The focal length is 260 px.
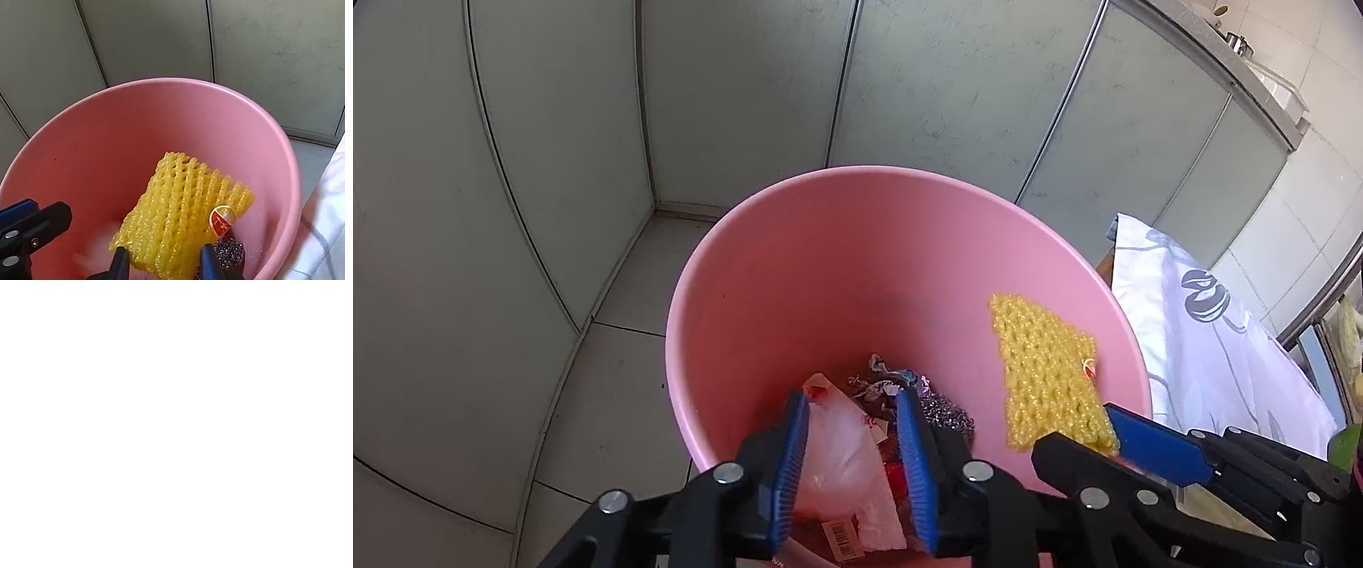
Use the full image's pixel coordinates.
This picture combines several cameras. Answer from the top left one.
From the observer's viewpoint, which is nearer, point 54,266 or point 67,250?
point 54,266

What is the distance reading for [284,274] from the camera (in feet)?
0.340

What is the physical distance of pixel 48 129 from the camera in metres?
0.217

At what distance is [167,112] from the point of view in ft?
0.826

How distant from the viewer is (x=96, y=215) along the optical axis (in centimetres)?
27.8

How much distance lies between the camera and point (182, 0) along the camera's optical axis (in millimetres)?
589

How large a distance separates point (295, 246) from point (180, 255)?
62mm

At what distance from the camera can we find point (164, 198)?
134mm

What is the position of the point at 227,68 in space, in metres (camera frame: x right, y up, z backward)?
(0.153, 0.205, -0.693)

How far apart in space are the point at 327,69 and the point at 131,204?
59.5 cm

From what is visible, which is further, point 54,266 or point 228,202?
point 54,266

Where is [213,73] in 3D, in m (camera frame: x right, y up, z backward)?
(0.117, 0.195, -0.718)

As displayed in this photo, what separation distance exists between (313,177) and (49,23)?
0.844 metres

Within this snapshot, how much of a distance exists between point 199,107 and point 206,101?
0.43 inches

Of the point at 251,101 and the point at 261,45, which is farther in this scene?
the point at 261,45

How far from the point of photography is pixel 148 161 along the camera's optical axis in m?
0.291

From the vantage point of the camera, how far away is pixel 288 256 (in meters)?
0.112

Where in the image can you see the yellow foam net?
[180, 217]
